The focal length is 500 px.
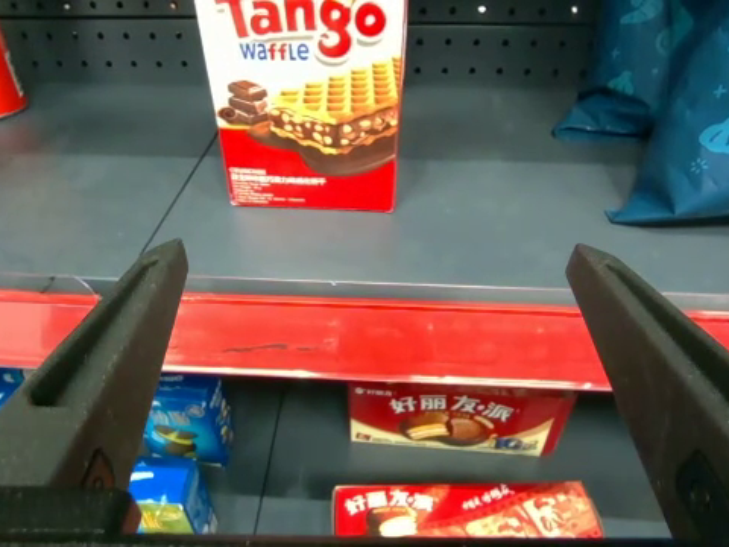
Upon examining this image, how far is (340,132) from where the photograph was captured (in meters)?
0.284

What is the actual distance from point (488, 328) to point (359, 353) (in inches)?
2.52

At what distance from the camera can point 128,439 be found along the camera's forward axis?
8.6 cm

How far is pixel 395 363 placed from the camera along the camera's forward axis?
0.250 meters

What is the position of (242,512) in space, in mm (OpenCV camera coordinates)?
(-143, 280, 574)

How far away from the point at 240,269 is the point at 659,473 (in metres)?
0.206

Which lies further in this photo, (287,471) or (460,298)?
(287,471)

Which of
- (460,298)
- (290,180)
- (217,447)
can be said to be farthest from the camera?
(217,447)

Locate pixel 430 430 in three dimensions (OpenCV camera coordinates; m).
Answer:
(0.083, 0.198, 0.627)

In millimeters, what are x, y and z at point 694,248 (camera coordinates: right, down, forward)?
(176, -13, 270)

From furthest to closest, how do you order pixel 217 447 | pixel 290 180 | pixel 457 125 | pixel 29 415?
pixel 217 447
pixel 457 125
pixel 290 180
pixel 29 415

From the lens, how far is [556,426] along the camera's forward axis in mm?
609

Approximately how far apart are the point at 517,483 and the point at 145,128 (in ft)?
1.592

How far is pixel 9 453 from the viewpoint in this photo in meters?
0.064

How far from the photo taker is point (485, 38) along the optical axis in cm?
47.0

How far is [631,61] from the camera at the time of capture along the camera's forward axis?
0.348m

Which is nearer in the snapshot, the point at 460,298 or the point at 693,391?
the point at 693,391

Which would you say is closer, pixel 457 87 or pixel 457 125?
pixel 457 125

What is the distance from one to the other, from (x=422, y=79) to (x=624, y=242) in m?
0.290

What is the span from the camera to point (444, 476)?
612mm

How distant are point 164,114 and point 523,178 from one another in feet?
0.995

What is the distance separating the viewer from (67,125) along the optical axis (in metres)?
0.404

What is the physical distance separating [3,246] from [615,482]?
26.46 inches
